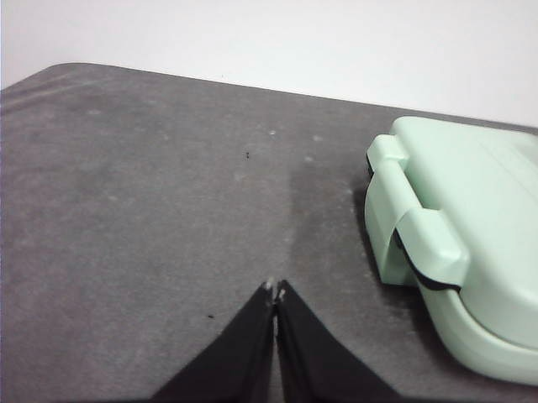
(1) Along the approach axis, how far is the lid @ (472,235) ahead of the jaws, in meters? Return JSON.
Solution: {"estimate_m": 0.098}
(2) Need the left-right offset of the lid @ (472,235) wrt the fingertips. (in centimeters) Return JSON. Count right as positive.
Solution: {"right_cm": 11.4}
